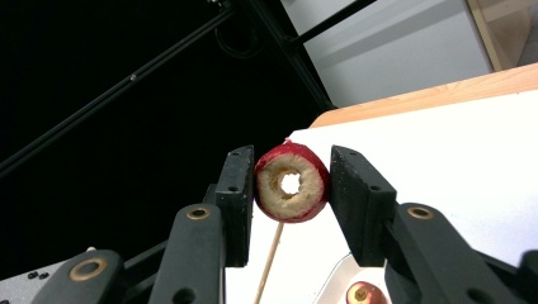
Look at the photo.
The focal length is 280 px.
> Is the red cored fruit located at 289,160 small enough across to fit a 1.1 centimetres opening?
No
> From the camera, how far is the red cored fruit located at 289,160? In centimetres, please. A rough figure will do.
Approximately 9 centimetres
